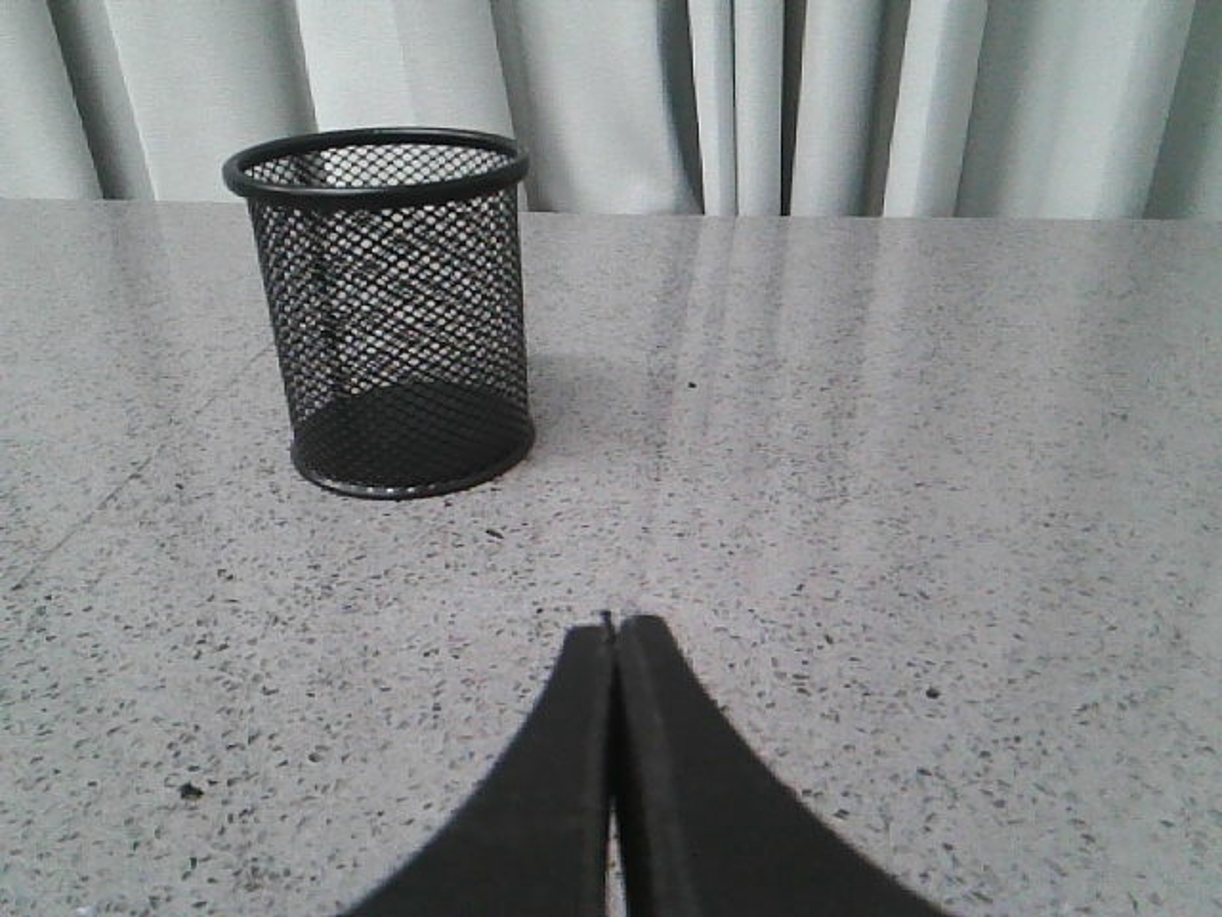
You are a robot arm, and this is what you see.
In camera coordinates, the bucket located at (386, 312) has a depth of 10 in.
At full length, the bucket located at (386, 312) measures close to 5 in.
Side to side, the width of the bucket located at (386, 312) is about 3 in.
